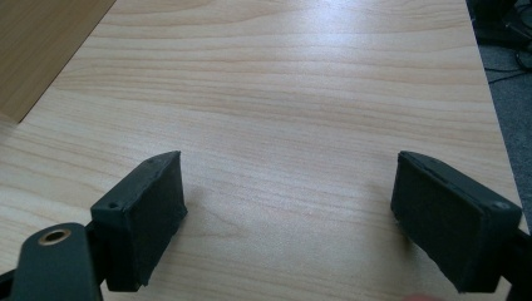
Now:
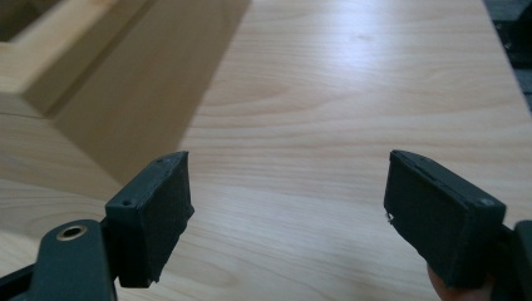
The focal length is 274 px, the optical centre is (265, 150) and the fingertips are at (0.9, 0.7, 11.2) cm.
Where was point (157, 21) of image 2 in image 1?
out of view
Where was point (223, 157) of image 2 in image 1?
[127, 69]
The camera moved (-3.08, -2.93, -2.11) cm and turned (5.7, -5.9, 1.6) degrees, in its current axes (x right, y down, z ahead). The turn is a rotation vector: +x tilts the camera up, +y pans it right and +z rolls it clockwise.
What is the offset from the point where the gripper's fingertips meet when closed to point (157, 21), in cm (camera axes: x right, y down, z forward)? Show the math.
Match in image 1: out of view, so can't triangulate
Depth by eye ≈ 13.9 cm
Right of the camera = (x − centre x) × depth ÷ focal length = (157 − 265) × 13.9 ÷ 274 = -5.5 cm
Down from the camera = (y − centre y) × depth ÷ focal length = (21 − 150) × 13.9 ÷ 274 = -6.5 cm
Offset = (right, down, depth) − fingertips = (-5.5, -6.5, 13.9) − (0.9, 0.7, 11.2) = (-6.4, -7.2, 2.7) cm
Between the fingers? no
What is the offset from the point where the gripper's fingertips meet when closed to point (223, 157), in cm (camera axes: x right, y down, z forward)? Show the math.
Match in image 1: (127, 69)
Lens distortion: small
With the camera's turn undone = (127, 69) rotated by (-5.7, 5.9, -1.6) degrees = (162, 104)
Parallax in x = 162 − 223 = -61 px
Pixels from centre = 162 − 265 = -103 px
Depth = (focal length × move right − pixels from centre × move ahead) ÷ parallax = (274 × (-3.08) − (-103) × (-2.11)) ÷ (-61) = (-843.92 − 217.33) ÷ (-61) = -1061.25 ÷ (-61) = 17.4 cm
Right of the camera = (x − centre x) × depth ÷ focal length = (223 − 265) × 17.4 ÷ 274 = -2.7 cm
Down from the camera = (y − centre y) × depth ÷ focal length = (157 − 150) × 17.4 ÷ 274 = 0.4 cm
Offset = (right, down, depth) − fingertips = (-2.7, 0.4, 17.4) − (0.9, 0.7, 11.2) = (-3.6, -0.3, 6.2) cm
Between the fingers? no
